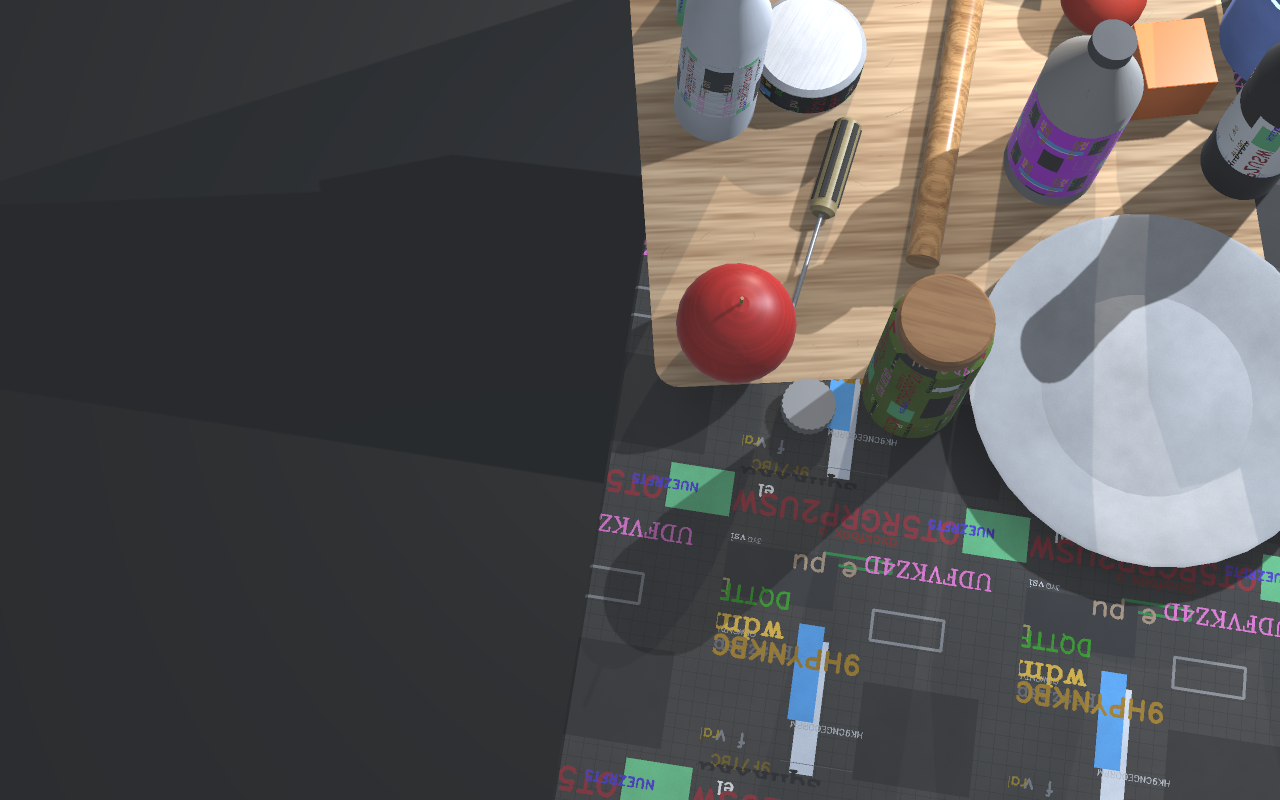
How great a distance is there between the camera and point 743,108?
4.910 ft

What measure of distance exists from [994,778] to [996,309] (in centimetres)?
33.0

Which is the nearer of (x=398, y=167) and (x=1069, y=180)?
(x=1069, y=180)

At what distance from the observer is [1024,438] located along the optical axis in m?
1.460

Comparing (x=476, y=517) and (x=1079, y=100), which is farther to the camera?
(x=476, y=517)

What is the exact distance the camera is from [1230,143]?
4.872ft

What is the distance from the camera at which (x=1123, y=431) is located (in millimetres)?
1472

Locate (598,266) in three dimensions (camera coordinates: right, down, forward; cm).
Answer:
(-4.5, -14.6, 227.8)

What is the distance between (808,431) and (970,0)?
35.7cm

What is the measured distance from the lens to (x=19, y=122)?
2.306 meters

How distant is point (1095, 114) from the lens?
4.586 feet

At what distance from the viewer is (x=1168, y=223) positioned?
1.505 metres

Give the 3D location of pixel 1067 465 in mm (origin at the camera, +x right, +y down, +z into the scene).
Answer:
(300, 46, 1461)

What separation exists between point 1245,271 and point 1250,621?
0.254 metres

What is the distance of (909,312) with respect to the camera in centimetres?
133.5

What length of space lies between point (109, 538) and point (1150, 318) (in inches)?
45.28

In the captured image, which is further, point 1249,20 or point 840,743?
point 1249,20
